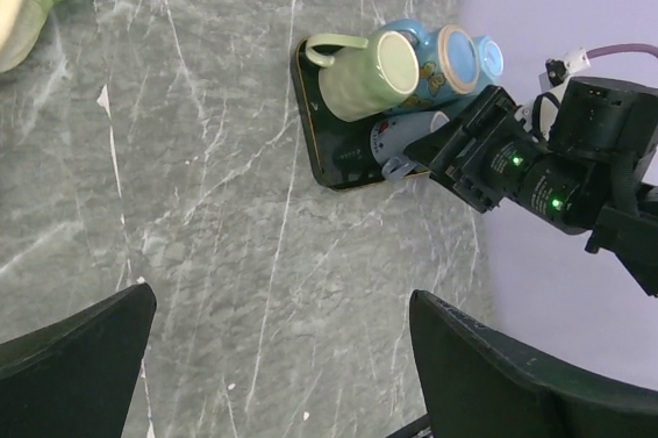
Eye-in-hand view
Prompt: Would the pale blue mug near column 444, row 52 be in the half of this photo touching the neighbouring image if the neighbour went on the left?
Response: No.

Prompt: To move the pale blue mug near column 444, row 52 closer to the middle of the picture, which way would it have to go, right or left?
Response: Left.

